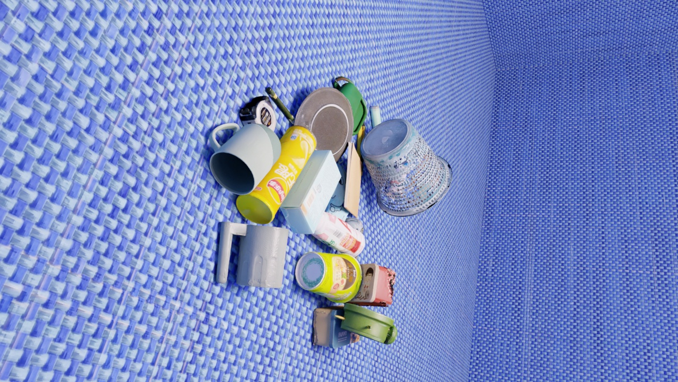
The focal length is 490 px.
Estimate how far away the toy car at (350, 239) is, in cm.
120.2
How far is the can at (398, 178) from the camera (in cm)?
152.4
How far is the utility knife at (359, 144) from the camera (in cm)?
131.4
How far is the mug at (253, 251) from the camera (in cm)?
83.4
